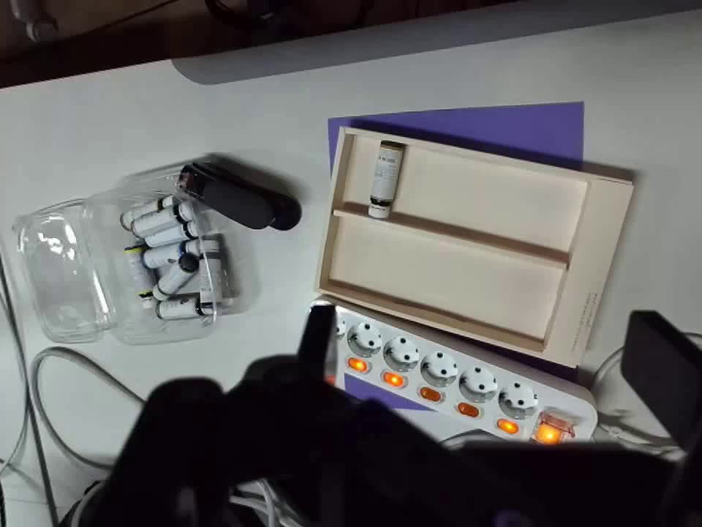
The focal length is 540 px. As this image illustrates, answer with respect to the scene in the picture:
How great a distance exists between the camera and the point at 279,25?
4.284 ft

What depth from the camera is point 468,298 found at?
0.562 meters

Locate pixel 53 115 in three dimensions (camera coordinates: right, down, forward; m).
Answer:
(-0.367, -0.184, 0.690)

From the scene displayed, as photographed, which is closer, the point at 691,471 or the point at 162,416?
the point at 691,471

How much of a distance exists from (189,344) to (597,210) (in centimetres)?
50.2

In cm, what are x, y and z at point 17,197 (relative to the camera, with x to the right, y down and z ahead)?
(-43.5, -8.7, 73.1)

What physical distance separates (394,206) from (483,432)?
10.51 inches

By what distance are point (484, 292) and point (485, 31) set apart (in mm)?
259

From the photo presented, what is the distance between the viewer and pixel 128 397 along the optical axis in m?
0.739

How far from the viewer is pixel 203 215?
642 millimetres

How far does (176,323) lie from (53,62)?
128.1cm

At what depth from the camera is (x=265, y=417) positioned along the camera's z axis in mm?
112

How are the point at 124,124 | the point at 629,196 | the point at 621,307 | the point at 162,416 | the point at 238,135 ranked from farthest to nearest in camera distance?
the point at 124,124
the point at 238,135
the point at 621,307
the point at 629,196
the point at 162,416

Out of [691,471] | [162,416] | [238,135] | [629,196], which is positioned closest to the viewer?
[691,471]

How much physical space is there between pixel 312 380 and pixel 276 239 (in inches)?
20.40

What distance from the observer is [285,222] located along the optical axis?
1.975 ft

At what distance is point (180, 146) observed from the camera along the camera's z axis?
641 mm

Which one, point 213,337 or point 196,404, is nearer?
point 196,404

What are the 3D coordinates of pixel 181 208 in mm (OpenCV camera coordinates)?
(-194, -64, 631)

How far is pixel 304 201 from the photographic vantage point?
60.5 cm

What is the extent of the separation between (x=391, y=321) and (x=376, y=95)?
237 millimetres

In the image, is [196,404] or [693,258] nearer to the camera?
[196,404]

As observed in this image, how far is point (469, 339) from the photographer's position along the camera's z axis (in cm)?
56.4
